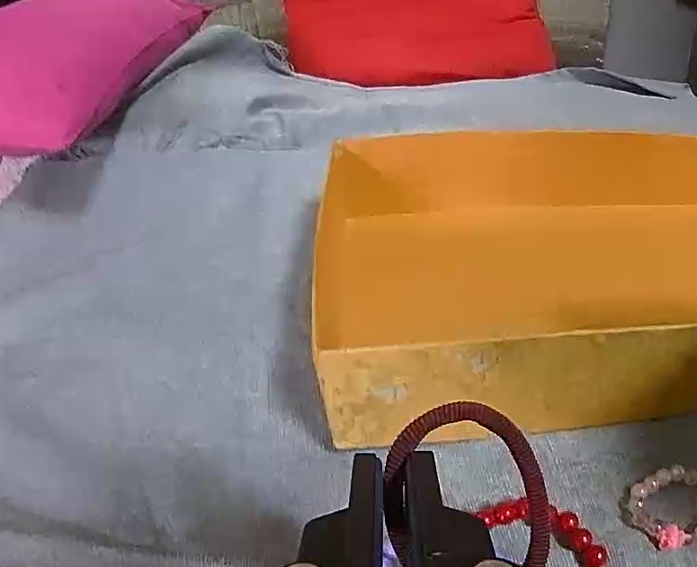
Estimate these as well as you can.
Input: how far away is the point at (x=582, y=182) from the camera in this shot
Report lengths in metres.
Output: 0.367 m
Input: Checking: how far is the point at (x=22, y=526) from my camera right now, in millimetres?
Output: 217 mm
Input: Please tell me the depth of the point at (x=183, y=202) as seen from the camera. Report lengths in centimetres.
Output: 45.3 cm
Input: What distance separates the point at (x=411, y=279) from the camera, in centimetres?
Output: 33.0 cm
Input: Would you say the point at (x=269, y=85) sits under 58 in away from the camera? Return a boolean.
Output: True
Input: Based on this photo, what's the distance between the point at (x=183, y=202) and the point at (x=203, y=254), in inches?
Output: 3.6 in
